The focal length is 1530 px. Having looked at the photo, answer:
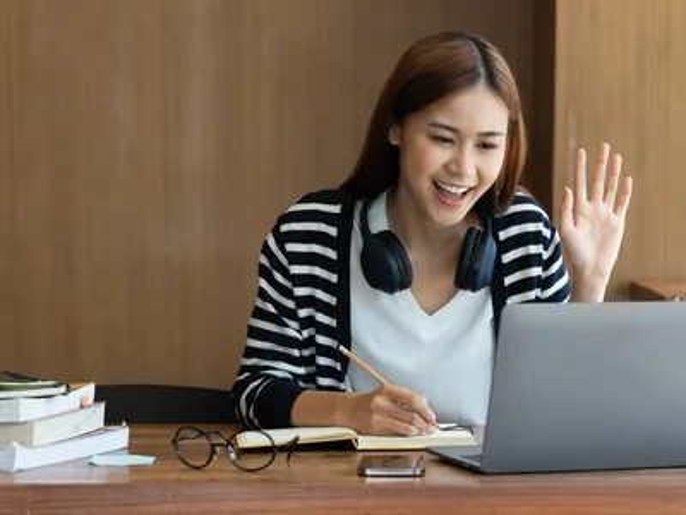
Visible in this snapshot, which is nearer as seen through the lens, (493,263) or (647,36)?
(493,263)

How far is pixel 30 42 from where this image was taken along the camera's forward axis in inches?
167

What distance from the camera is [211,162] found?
14.1ft

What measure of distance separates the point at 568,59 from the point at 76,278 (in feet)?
5.01

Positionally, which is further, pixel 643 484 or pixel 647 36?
pixel 647 36

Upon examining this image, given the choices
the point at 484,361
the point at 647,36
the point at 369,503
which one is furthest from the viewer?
the point at 647,36

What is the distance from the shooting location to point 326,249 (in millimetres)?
2588

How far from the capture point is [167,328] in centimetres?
435

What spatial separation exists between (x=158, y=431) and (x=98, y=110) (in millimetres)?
2127

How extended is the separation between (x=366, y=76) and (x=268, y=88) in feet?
0.90

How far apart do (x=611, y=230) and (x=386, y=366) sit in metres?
0.44

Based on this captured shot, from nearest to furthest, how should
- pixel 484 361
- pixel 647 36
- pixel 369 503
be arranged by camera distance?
pixel 369 503 < pixel 484 361 < pixel 647 36

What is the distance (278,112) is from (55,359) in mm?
942

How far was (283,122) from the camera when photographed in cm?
430

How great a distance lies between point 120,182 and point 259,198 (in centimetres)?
39

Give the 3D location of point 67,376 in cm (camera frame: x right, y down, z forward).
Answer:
(-78, 34, 434)

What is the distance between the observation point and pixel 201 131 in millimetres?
4292

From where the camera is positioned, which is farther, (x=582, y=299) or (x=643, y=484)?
(x=582, y=299)

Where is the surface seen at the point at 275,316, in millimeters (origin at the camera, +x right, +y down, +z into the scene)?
(-114, 99, 2569)

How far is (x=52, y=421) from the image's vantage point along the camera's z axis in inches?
80.2

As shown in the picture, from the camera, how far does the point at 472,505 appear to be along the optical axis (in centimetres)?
188

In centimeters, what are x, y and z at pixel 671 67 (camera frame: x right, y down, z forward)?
(80, -46, 376)

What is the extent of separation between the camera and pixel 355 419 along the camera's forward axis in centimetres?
223
